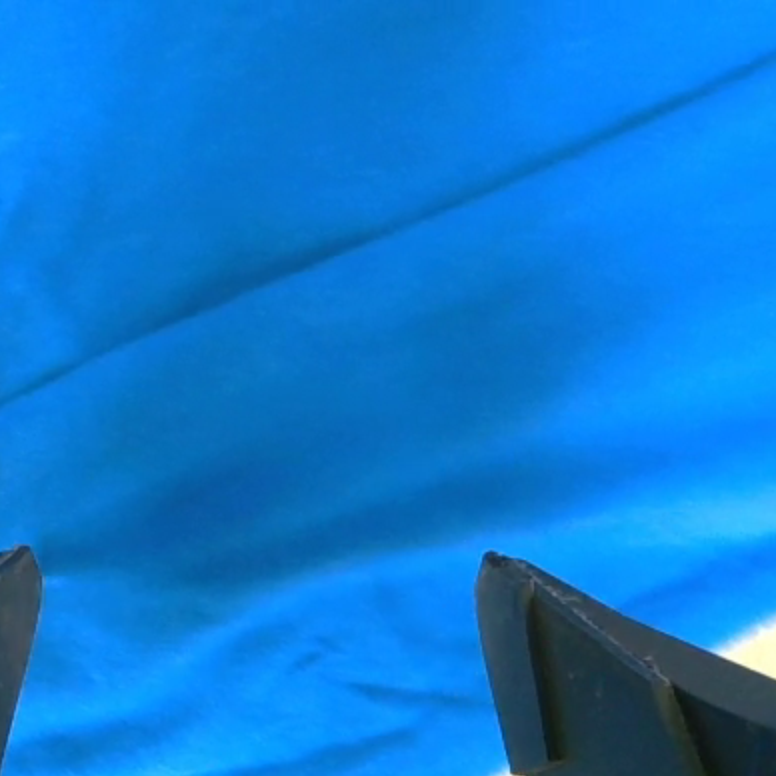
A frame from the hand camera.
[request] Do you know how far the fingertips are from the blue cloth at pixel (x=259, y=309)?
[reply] 0.050 metres.
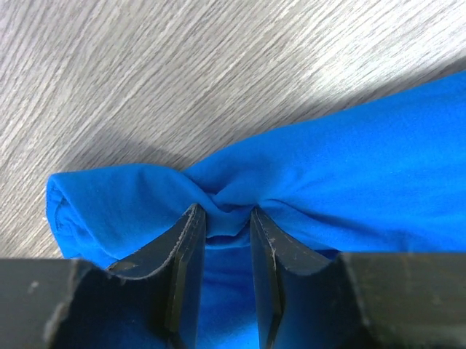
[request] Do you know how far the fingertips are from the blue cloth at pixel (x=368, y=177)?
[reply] 0.069 metres.
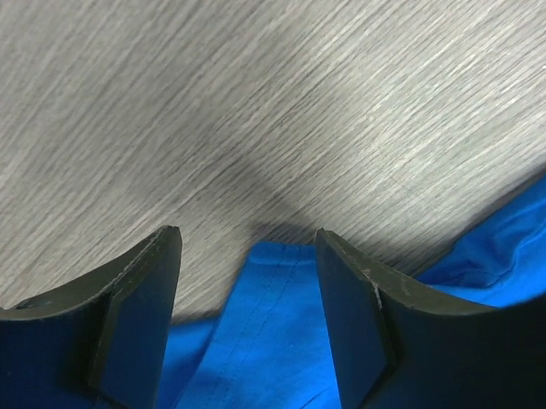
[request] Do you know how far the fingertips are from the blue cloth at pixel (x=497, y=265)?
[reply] 0.104 metres.
